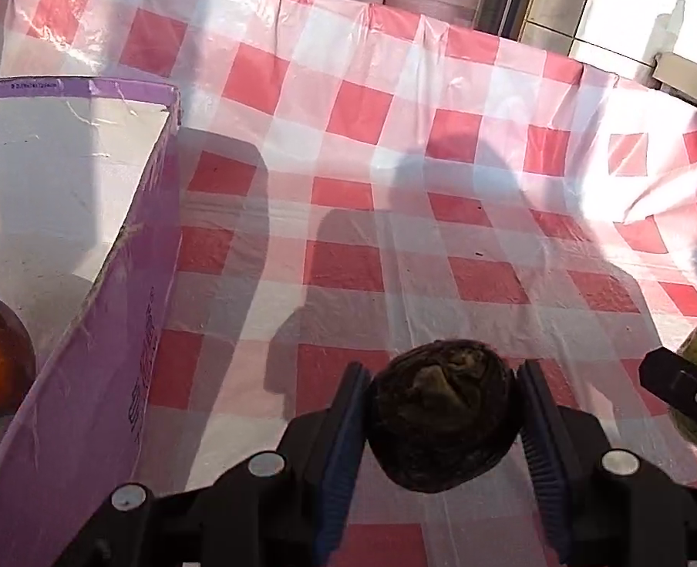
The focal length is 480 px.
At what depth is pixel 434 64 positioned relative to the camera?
0.44 metres

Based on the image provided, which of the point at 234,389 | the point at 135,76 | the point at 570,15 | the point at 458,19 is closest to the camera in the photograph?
the point at 234,389

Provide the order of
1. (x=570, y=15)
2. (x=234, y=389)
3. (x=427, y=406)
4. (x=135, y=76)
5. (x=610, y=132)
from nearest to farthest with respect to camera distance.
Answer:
(x=427, y=406) → (x=234, y=389) → (x=135, y=76) → (x=610, y=132) → (x=570, y=15)

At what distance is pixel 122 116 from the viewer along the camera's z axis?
10.80 inches

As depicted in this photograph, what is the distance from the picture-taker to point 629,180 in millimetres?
489

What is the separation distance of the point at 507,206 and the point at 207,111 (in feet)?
1.06

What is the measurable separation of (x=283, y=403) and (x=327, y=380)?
30 millimetres

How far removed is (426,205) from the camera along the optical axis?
0.45 meters

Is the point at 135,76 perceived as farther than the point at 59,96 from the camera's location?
Yes

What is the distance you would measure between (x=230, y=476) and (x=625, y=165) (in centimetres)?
56.6

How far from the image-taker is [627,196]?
0.49m

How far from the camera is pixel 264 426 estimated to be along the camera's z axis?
23.4cm

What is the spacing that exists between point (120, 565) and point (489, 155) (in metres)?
0.52

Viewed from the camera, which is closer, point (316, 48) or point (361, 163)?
point (316, 48)

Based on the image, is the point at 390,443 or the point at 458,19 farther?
the point at 458,19

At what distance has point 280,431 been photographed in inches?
9.19

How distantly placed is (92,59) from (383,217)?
33.1 centimetres

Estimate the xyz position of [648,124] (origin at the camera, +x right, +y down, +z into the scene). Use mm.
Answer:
(359, -195, 472)

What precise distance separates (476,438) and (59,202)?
0.33m

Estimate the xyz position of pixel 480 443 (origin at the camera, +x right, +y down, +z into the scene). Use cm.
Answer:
(2.7, 3.5, 9.6)

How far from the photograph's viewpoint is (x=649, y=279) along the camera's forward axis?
16.15 inches

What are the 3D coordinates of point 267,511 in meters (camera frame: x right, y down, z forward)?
(-0.015, 0.038, 0.073)

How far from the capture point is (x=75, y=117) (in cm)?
27.3
